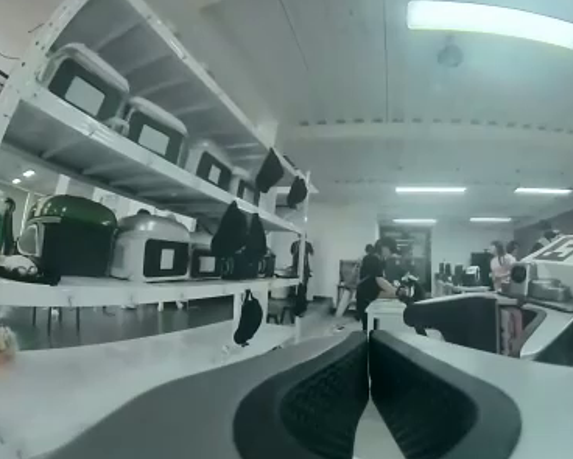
Query: If I'm looking through this camera, how far away is the spot at pixel <556, 125>?
Result: 1.44 m
Query: Say the depth of the spot at pixel <257, 55>.
Result: 1.90 m
Query: How far would I have to move to get from the spot at pixel <312, 66> to the spot at pixel <485, 299> in a straight line?
Result: 2.35 m
Query: Estimate how far from the lens the spot at pixel <428, 240> is.
Result: 4.52 m
Query: From where this photo was taken, how far away is the spot at pixel <214, 73>?
Result: 1.90 m
